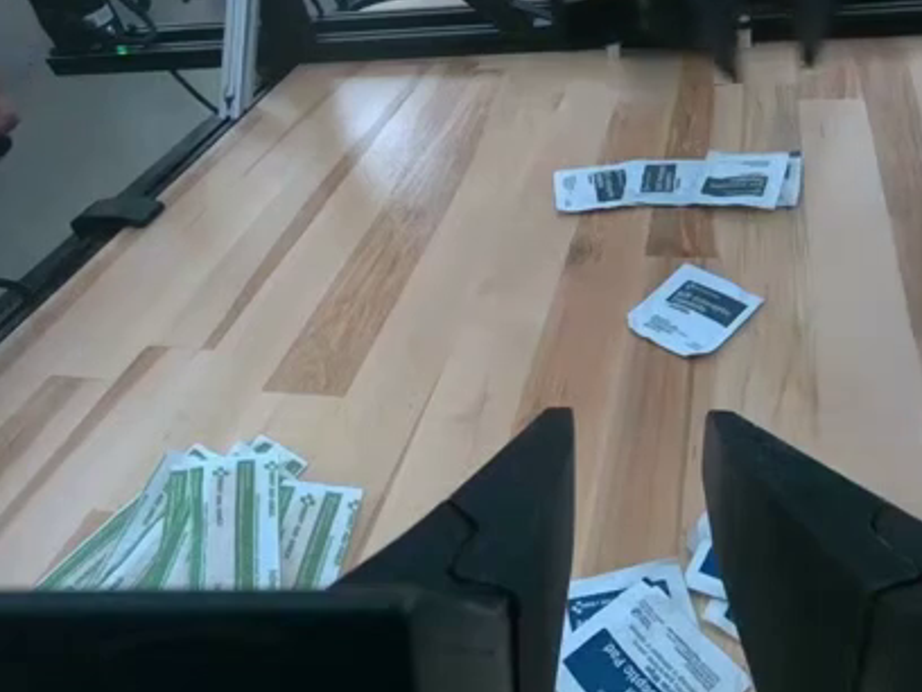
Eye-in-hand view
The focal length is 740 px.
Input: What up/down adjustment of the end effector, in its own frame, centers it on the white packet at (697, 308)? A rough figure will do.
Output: down by 0.07 m
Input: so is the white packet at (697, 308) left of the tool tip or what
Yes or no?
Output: no
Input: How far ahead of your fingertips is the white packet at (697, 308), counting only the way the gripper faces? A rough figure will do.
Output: about 0.25 m
